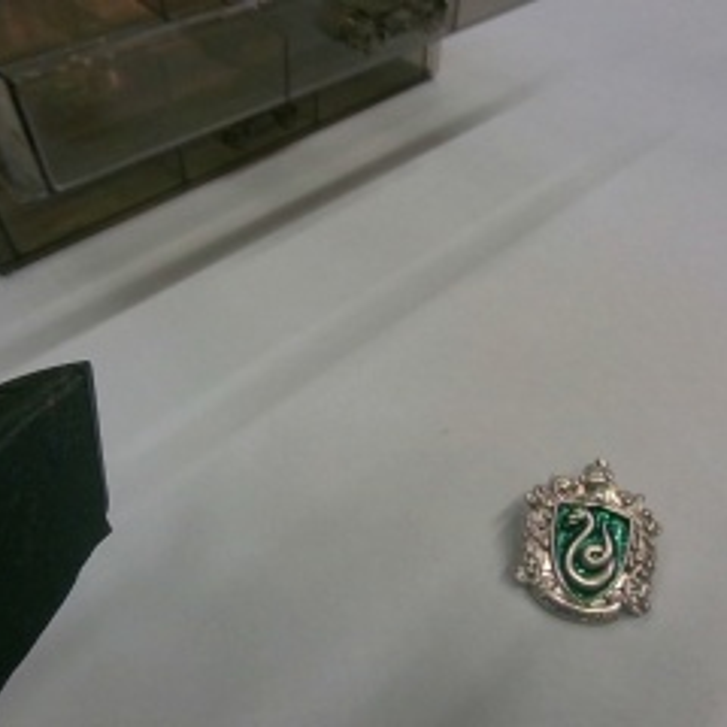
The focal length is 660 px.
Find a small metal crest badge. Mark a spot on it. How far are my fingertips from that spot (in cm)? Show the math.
Where the fingertips would meet: pixel (419, 407), depth ≈ 11.4 cm
Small metal crest badge: pixel (583, 570), depth ≈ 16.2 cm
Ahead = object depth − fingertip depth = 16.2 − 11.4 = 4.8 cm
Right of the fingertips ≈ 4.4 cm
Down from the fingertips ≈ 4.4 cm
Straight-line distance = √(ahead² + right² + down²) = √(4.8² + 4.4² + 4.4²) = 7.9 cm
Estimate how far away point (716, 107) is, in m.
0.329
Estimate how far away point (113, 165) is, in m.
0.163
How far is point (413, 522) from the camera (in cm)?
17.7
